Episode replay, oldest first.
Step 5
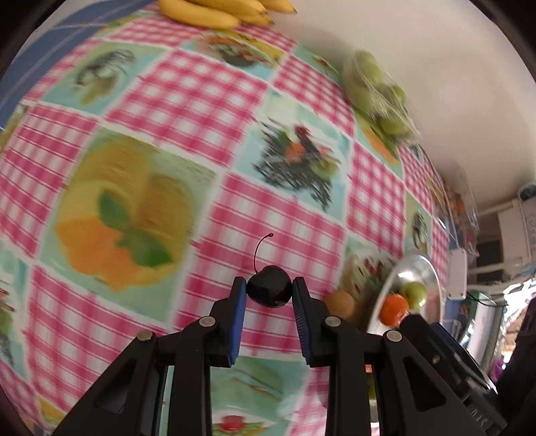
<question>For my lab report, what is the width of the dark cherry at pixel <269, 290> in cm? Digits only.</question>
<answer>2.7</answer>
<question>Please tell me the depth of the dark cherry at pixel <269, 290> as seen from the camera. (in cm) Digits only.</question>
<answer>11.8</answer>
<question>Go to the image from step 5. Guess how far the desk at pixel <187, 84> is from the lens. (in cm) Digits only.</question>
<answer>15.1</answer>
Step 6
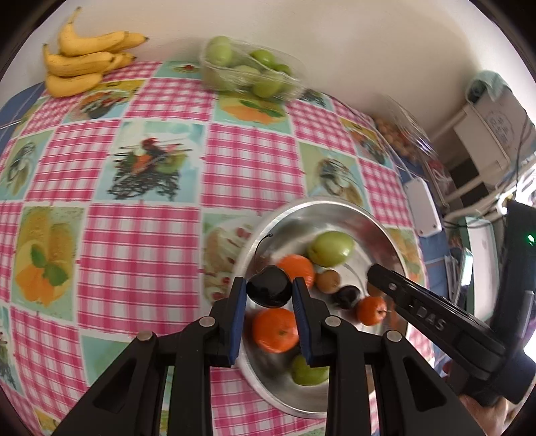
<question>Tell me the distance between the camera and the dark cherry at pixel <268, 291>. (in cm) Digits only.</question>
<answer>11.9</answer>
